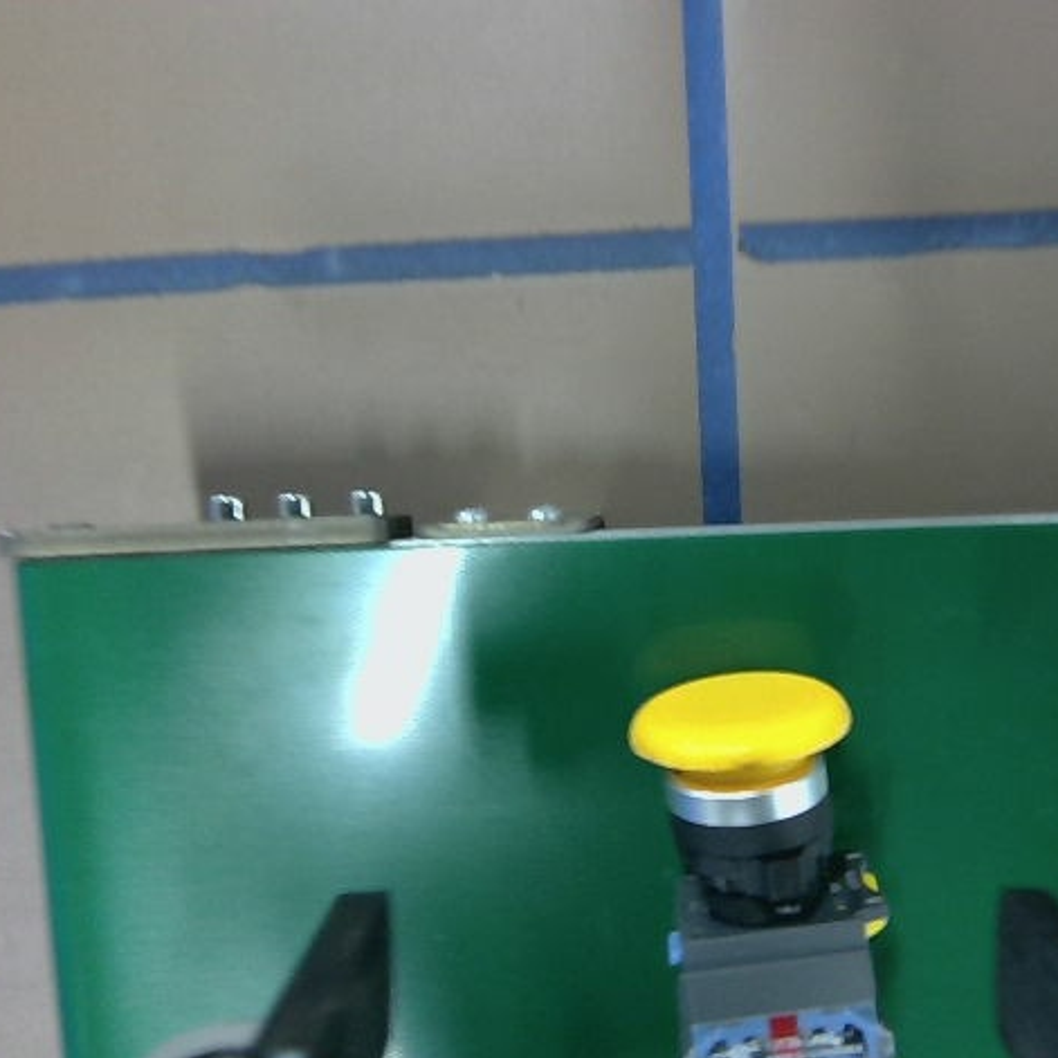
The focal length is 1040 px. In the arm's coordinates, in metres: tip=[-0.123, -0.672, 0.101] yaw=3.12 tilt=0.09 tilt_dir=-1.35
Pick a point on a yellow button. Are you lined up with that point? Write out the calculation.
Yellow button: pixel (749, 728)
Where the gripper would land: (696, 848)
Gap right in the picture ≈ 0.011 m
Gap up in the picture ≈ 0.022 m
Picture right, in the arm's axes = (cos(yaw), sin(yaw)) = (cos(3.12), sin(3.12)) = (-1.000, 0.022)
Picture up, in the arm's axes = (-sin(yaw), cos(yaw)) = (-0.022, -1.000)
Move = gap right × picture right + gap up × picture up = 0.011 × (-1.000, 0.022) + 0.022 × (-0.022, -1.000) = (-0.011, -0.022) m
Goal = tip + move = (-0.123, -0.672) + (-0.011, -0.022) = (-0.134, -0.694) m
Distance to move = √((-0.011)² + (-0.022)²) = 0.025 m
Lined up (within 0.02 m)? 0.025 ≥ 0.02, so no
